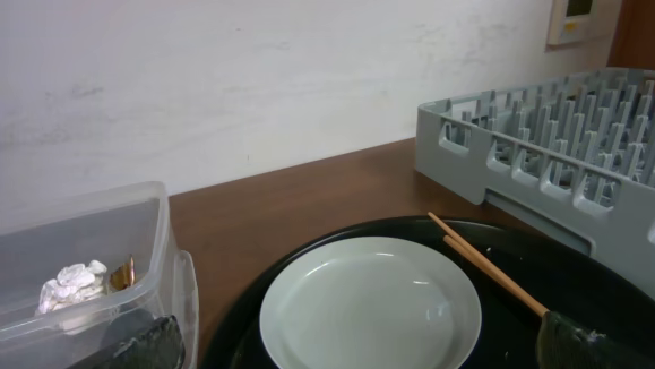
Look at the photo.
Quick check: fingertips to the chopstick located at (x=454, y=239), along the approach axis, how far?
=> 274 mm
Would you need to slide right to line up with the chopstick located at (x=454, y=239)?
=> yep
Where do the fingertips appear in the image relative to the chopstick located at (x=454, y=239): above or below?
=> below
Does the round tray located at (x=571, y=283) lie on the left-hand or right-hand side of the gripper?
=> right
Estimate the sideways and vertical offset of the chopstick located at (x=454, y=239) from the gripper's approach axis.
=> 100 mm right, 139 mm down
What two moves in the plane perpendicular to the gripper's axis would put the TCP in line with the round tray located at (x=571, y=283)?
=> 201 mm right, 149 mm down
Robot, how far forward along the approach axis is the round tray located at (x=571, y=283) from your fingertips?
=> 210 mm
